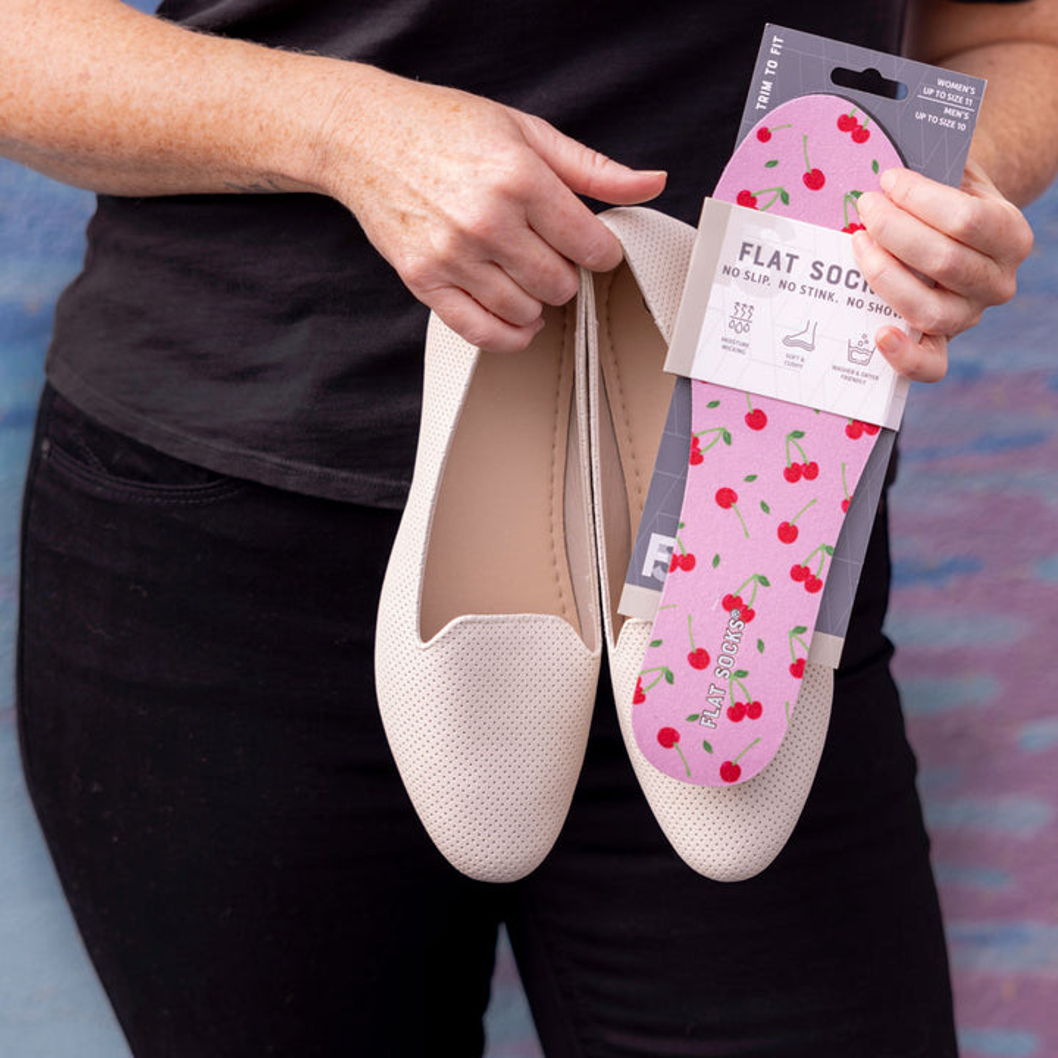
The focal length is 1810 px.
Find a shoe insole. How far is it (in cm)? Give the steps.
Position in the image: (756, 495)
Edges: (709, 783), (826, 96)
Size in the image = sqrt((826 - 709)^2 + (783 - 96)^2) = 697 px
Real size: about 26.1 cm
Depth = focal length * real size / size in the image = 1810 * 26.1 / 697 = 67.8 cm
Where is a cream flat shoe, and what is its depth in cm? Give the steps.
Position in the image: (617, 513)
Edges: (606, 213), (741, 877)
Size in the image = sqrt((741 - 606)^2 + (877 - 213)^2) = 678 px
Real size: about 26.1 cm
Depth = focal length * real size / size in the image = 1810 * 26.1 / 678 = 69.7 cm
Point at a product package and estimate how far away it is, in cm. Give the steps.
Position in the image: (779, 401)
Edges: (697, 783), (855, 49)
Size in the image = sqrt((855 - 697)^2 + (783 - 49)^2) = 751 px
Real size: about 27.8 cm
Depth = focal length * real size / size in the image = 1810 * 27.8 / 751 = 67.0 cm
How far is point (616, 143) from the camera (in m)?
0.712
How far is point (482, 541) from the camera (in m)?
0.715
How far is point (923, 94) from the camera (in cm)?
65.4
